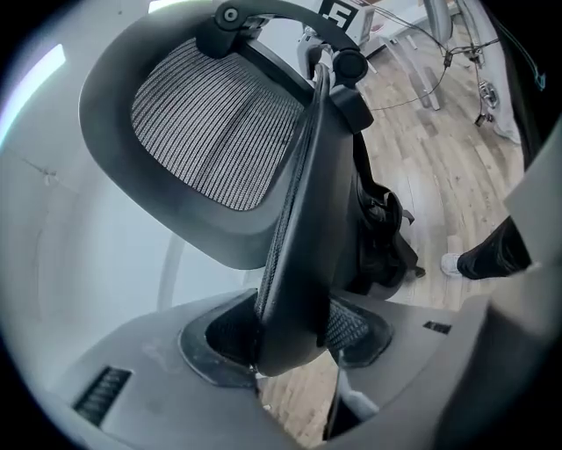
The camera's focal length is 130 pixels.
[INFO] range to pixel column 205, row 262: 1484 mm.
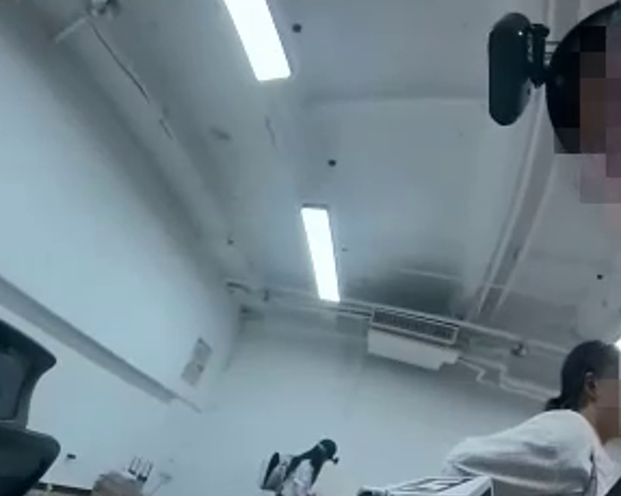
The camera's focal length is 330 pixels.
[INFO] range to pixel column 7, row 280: 1469 mm.
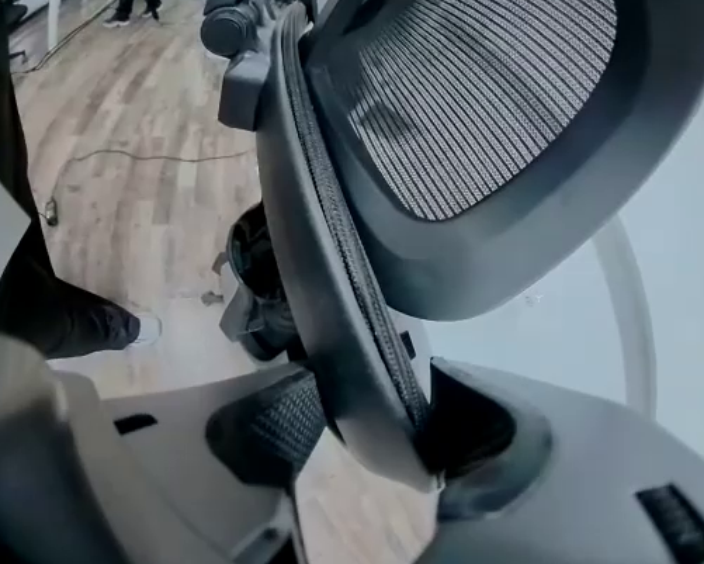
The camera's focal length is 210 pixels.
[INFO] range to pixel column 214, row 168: 996 mm.
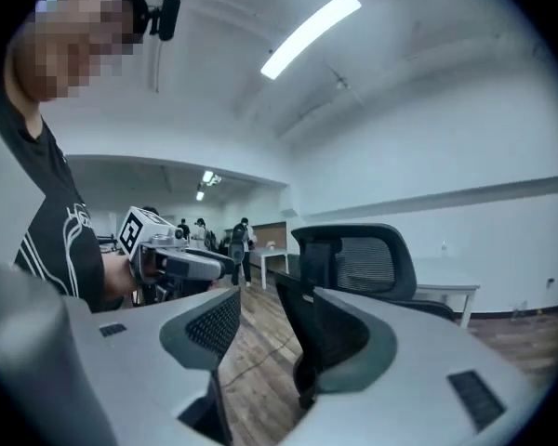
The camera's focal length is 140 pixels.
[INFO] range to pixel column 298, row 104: 1925 mm.
